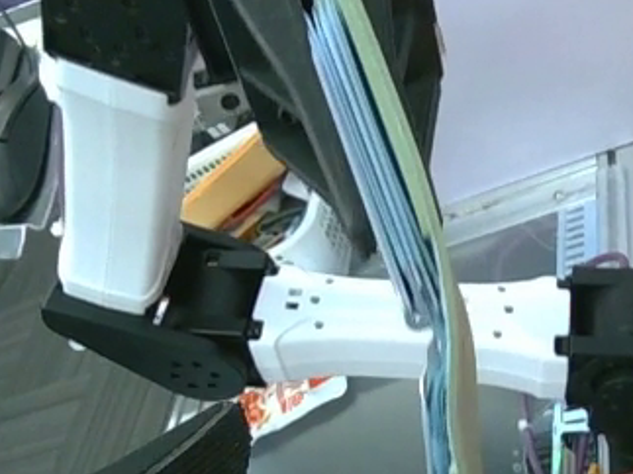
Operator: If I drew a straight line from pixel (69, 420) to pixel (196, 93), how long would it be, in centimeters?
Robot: 254.4
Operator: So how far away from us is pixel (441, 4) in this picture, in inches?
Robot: 28.0
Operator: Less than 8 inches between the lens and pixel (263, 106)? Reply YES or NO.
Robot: NO
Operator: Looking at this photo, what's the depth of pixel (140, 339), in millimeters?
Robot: 515
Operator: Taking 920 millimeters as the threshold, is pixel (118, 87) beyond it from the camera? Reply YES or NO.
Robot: NO
